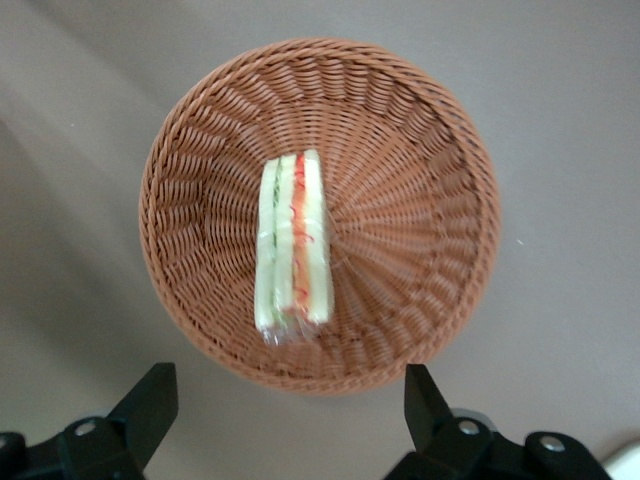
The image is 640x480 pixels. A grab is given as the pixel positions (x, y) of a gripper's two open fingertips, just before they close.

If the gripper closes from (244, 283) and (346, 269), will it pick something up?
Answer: Yes

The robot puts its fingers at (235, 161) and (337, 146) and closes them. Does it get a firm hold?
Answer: No

